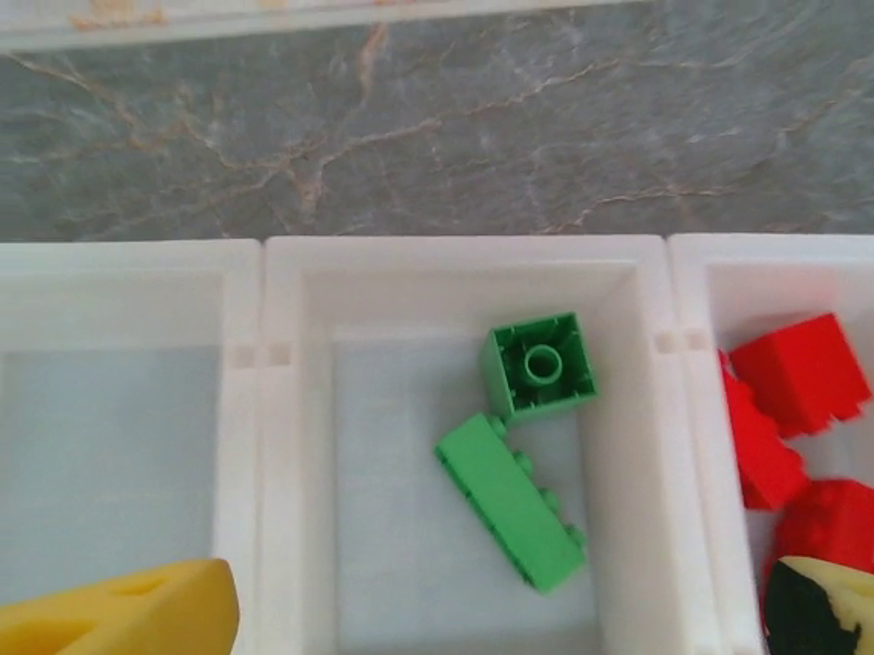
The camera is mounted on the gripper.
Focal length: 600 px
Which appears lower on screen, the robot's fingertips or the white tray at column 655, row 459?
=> The robot's fingertips.
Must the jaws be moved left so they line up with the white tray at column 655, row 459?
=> nope
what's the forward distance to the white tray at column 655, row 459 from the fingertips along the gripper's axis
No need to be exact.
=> About 3 in.
